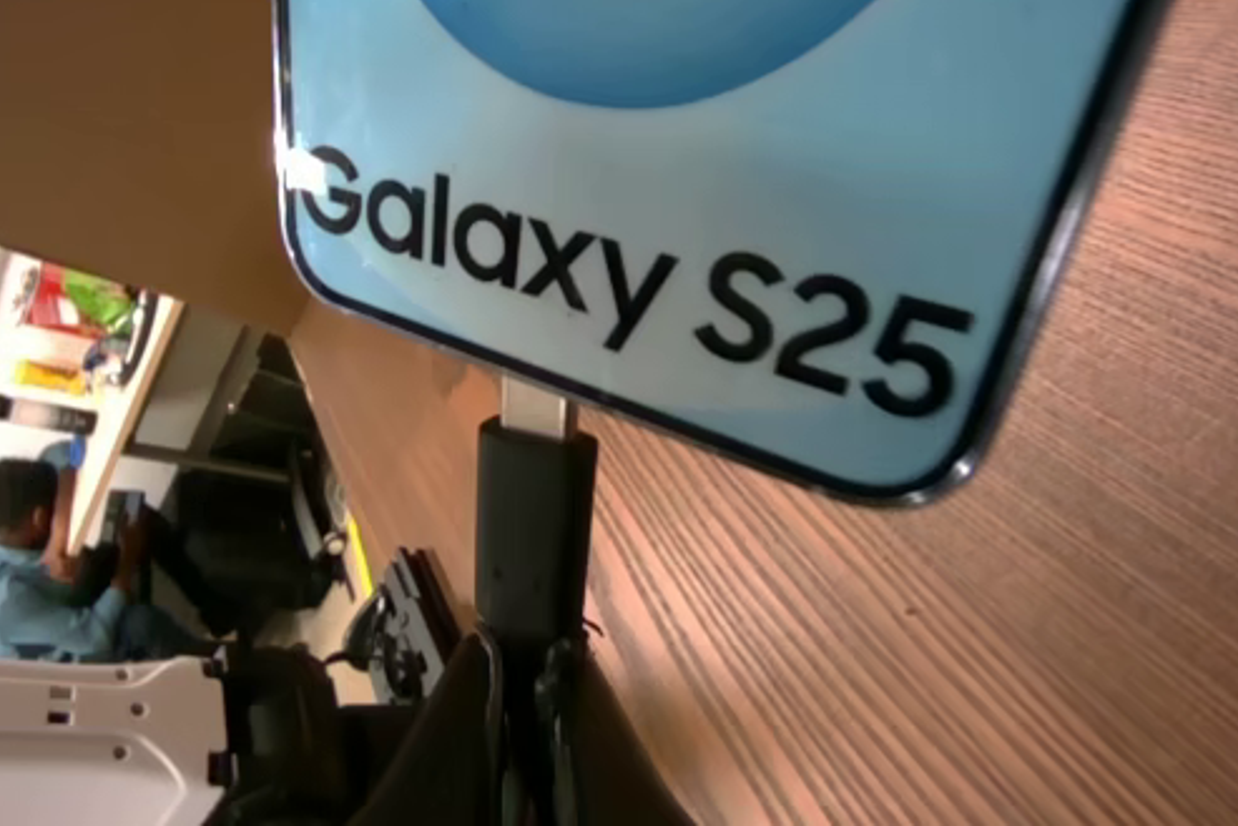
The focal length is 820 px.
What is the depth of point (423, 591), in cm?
52.3
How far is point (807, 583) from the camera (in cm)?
32.8
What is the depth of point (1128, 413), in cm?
25.4
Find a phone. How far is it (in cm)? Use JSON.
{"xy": [691, 159], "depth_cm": 6.1}
